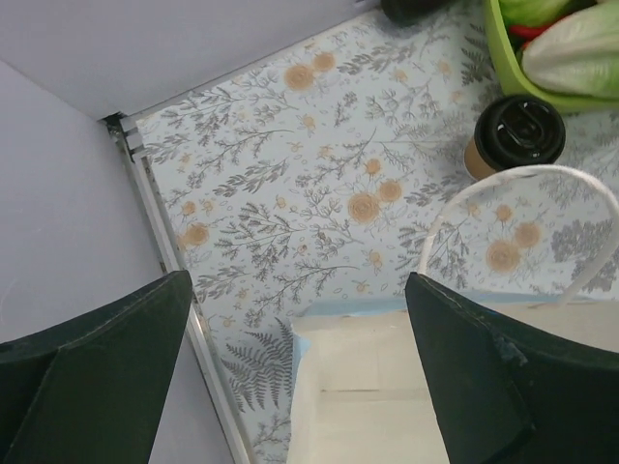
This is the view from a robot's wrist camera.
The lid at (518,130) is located 34.7 cm from the end effector's fingertips.
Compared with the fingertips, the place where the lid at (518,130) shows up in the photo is higher.
